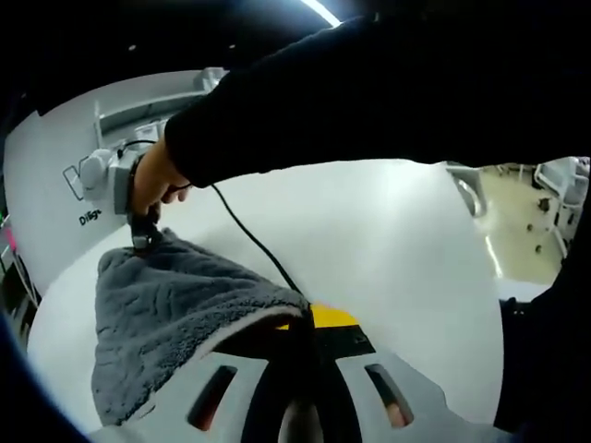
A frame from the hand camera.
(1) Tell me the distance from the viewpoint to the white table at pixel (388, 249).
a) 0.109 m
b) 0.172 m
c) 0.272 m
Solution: b
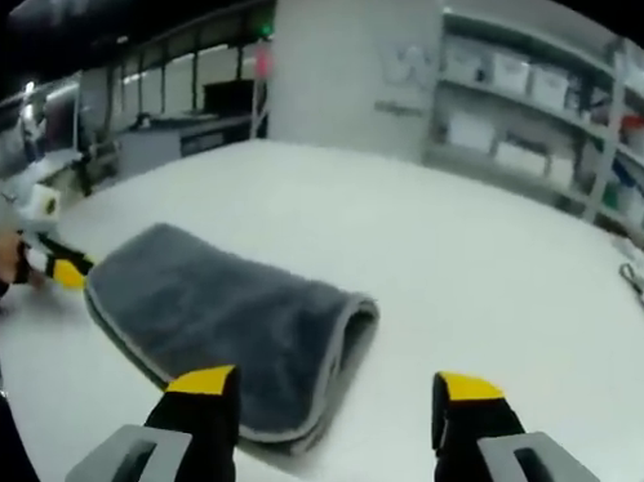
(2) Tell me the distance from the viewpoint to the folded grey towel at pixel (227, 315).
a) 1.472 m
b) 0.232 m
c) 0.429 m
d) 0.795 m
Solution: b
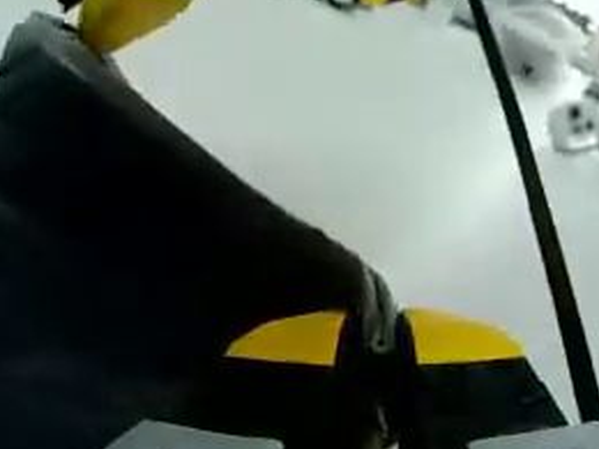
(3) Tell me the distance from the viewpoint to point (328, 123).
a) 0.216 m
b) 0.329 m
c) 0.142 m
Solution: b
